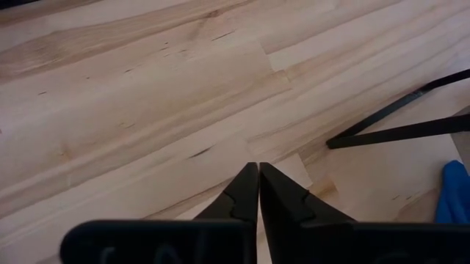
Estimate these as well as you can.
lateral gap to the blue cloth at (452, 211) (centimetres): 27.4 to the right
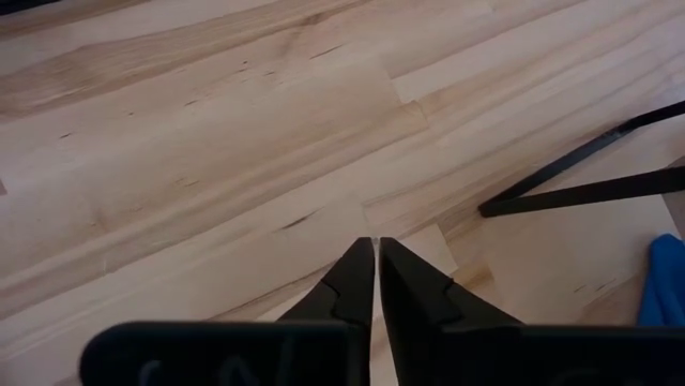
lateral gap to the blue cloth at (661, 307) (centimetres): 27.5 to the right
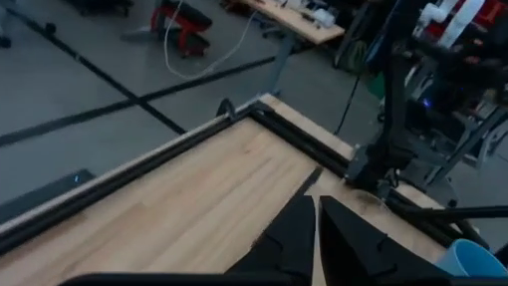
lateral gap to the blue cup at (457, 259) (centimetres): 17.0 to the right
